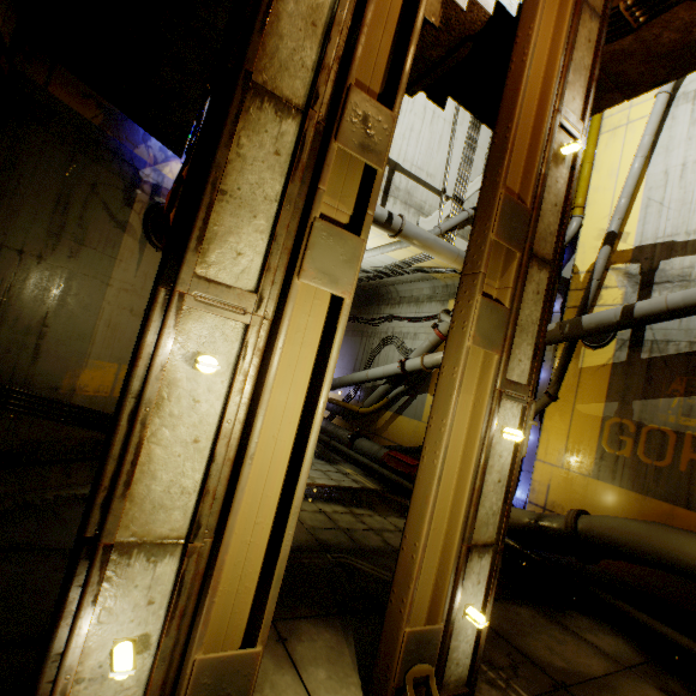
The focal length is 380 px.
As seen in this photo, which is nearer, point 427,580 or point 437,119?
point 427,580

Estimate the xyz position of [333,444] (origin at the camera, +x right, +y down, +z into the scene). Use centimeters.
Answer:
(-60, 371, 1491)

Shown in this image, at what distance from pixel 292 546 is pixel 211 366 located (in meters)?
4.84

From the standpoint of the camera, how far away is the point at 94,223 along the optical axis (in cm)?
556

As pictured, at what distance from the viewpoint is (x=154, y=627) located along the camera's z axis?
7.80 feet

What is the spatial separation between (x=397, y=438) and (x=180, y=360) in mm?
12863

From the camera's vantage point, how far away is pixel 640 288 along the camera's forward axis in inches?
353

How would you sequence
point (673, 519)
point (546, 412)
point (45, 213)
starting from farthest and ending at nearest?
point (546, 412)
point (673, 519)
point (45, 213)

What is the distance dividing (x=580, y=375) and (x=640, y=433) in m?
1.78

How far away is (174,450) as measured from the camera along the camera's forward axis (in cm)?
238

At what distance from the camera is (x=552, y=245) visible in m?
4.22

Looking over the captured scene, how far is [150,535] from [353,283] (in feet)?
6.94

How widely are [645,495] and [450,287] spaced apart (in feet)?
27.2

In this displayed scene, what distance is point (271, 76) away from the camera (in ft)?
8.37

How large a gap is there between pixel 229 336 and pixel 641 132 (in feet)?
39.9

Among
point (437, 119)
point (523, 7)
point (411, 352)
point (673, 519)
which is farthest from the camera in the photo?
point (411, 352)

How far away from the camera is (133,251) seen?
20.3ft

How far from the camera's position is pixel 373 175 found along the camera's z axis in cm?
296

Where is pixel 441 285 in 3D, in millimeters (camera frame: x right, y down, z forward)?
(3456, -2372, 14404)

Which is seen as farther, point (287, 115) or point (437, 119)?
point (437, 119)

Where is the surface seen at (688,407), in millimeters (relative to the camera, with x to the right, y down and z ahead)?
(6640, 1148, 7755)

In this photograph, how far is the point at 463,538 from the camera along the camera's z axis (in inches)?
146

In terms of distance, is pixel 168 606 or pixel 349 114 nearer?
pixel 168 606
